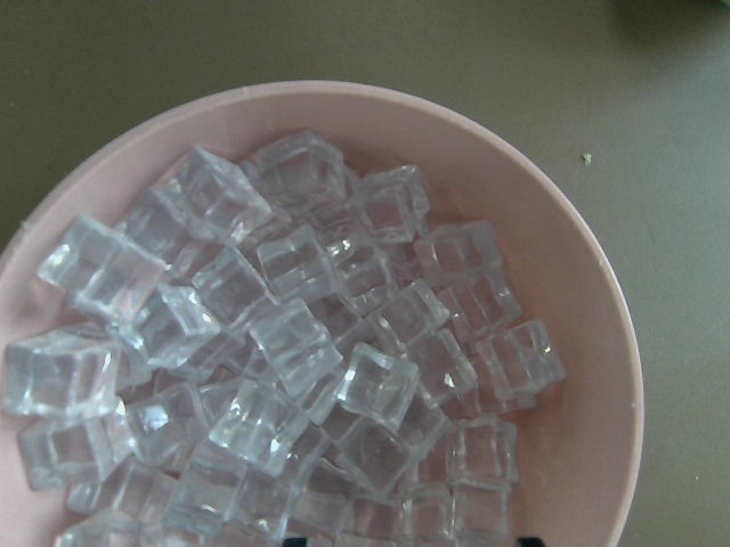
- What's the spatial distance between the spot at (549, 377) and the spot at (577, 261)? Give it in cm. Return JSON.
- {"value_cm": 4.9}
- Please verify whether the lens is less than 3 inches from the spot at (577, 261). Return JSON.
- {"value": false}
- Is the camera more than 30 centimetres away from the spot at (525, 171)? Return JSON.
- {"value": false}
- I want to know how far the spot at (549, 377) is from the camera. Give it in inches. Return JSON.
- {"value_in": 7.7}
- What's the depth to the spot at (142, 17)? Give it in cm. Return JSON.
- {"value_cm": 23.6}
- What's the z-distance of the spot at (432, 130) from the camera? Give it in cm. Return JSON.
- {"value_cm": 16.6}
